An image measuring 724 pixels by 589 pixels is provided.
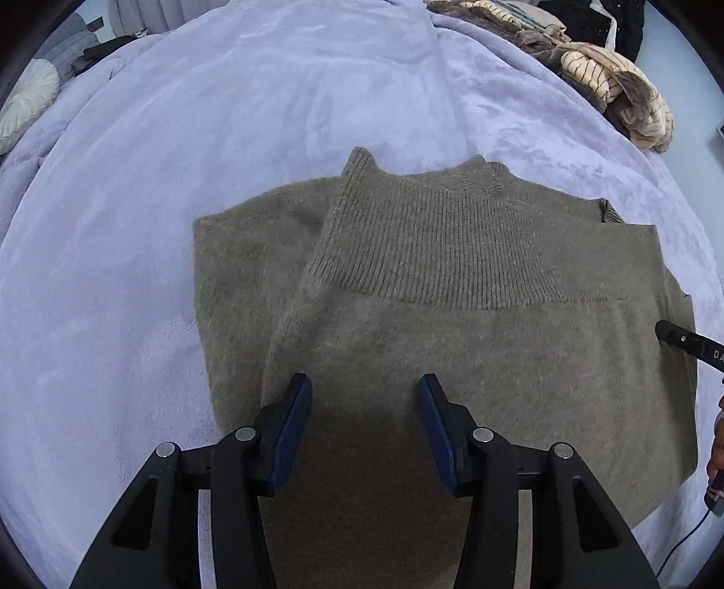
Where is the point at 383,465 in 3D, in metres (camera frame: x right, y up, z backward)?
(0.008, -0.068, -0.107)

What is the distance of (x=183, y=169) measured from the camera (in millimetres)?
136

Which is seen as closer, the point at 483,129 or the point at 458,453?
the point at 458,453

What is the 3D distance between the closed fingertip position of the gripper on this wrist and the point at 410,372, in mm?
24

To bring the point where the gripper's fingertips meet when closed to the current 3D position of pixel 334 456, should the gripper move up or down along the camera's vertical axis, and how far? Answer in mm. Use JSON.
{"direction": "down", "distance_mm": 29}

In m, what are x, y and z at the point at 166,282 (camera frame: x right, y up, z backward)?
(-0.104, 0.014, -0.119)

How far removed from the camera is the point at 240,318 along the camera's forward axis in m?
0.117

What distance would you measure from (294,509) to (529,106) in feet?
1.426

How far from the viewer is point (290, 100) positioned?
170mm

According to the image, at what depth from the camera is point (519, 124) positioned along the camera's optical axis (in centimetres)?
20.9

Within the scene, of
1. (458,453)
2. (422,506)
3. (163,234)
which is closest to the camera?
(458,453)

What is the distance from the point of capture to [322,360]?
0.117 metres

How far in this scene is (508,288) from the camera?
0.138 metres

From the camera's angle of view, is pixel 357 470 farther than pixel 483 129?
No

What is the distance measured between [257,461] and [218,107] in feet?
0.778

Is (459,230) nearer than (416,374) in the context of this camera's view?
No

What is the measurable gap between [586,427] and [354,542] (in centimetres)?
14.0

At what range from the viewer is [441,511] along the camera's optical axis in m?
0.101

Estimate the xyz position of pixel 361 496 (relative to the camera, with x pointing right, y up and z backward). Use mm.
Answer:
(-1, -82, -102)

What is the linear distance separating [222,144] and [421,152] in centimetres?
13.9

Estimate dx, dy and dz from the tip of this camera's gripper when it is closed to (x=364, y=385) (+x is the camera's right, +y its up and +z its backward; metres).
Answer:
(0.000, 0.001, 0.014)

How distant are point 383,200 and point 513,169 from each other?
124 mm

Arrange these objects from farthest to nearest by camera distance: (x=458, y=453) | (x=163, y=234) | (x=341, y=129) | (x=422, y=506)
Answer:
(x=341, y=129) → (x=163, y=234) → (x=422, y=506) → (x=458, y=453)

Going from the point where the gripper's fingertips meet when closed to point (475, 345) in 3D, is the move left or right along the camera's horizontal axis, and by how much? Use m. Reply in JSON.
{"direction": "right", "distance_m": 0.054}

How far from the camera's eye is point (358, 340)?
0.121 metres

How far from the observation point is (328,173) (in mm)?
156
